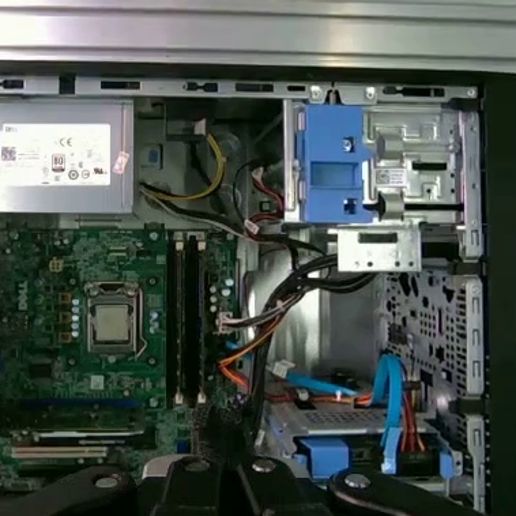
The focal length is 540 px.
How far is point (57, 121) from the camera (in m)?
0.368
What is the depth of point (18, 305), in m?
0.502
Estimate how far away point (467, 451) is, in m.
0.384
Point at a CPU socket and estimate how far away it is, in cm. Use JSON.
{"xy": [113, 304], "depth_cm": 50.1}
